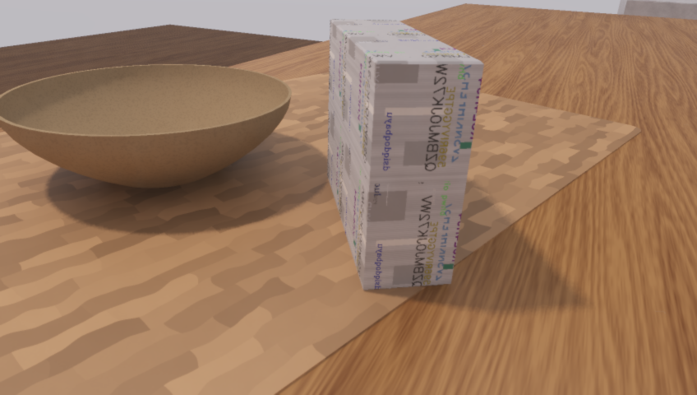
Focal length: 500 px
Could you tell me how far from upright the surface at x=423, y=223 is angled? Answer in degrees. 0
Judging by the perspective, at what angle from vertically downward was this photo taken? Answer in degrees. 64
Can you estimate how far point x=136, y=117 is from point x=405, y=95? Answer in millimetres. 247
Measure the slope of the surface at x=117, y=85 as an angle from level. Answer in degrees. 61
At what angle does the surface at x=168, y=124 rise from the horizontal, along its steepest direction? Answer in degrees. 35
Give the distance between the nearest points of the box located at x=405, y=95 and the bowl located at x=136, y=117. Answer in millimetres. 23
